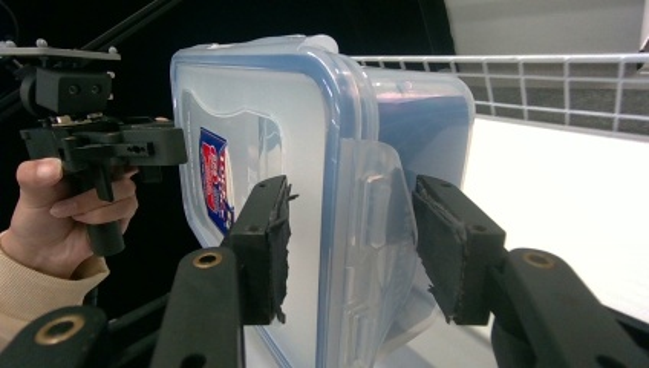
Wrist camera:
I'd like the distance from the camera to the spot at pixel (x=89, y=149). approx. 7.9in
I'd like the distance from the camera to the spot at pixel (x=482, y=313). approx. 2.9in
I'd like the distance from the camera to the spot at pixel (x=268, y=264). approx. 2.8in
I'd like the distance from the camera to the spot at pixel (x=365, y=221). approx. 3.5in
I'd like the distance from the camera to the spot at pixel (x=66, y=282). approx. 10.2in
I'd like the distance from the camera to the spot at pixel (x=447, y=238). approx. 3.1in
